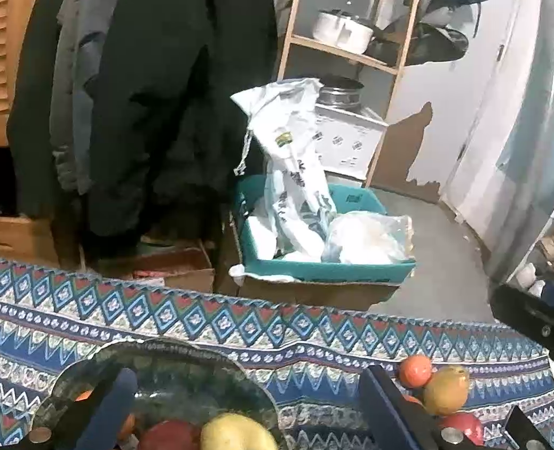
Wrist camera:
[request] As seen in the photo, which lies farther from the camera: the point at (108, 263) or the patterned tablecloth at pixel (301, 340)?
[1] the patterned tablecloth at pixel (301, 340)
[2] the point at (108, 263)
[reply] [2] the point at (108, 263)
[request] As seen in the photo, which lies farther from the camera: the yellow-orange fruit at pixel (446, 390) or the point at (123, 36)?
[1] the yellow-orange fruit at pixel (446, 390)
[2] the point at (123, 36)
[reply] [2] the point at (123, 36)
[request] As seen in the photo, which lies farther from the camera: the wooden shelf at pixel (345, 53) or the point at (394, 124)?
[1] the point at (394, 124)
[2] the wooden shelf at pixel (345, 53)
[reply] [1] the point at (394, 124)
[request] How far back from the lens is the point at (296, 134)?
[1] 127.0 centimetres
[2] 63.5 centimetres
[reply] [2] 63.5 centimetres
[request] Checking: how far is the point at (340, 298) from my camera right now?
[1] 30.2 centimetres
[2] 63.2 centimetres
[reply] [2] 63.2 centimetres
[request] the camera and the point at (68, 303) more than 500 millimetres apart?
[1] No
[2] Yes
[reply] [1] No
